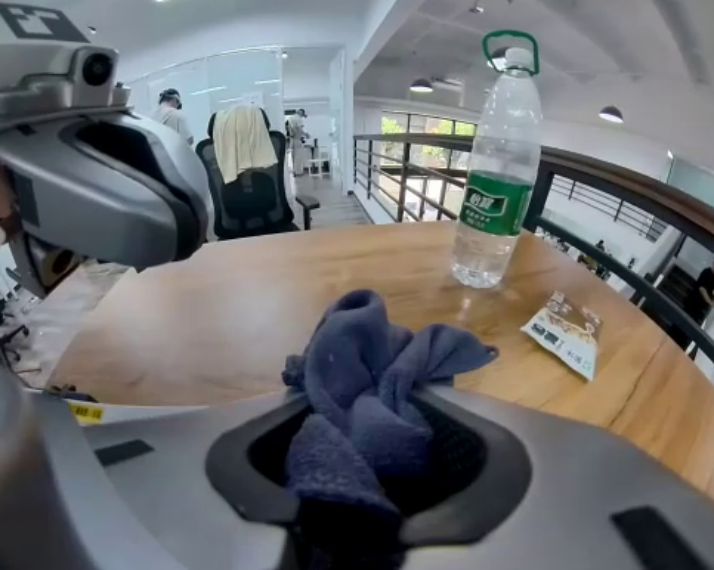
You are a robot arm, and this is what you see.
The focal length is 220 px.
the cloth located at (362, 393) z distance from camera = 9 centimetres
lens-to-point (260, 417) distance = 7 centimetres
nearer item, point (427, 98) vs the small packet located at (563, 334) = the small packet located at (563, 334)
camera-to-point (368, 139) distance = 237 centimetres
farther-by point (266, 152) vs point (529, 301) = 81 centimetres
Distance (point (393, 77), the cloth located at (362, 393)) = 582 centimetres
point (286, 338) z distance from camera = 25 centimetres
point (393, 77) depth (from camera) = 365 centimetres
